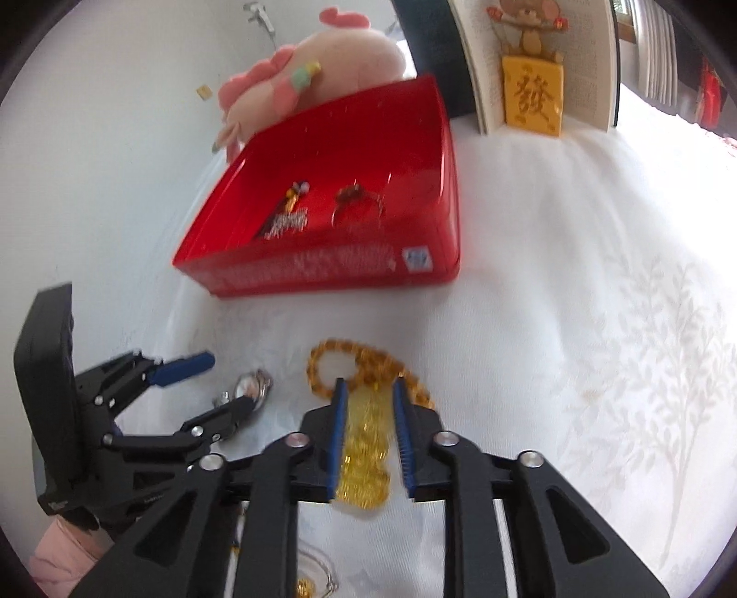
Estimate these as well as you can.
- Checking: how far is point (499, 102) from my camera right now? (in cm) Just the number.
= 21.9
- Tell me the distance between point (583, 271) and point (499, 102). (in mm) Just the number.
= 216
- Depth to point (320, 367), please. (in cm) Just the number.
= 19.1
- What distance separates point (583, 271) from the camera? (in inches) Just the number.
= 5.8
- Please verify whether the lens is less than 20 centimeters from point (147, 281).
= no
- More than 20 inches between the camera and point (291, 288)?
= no
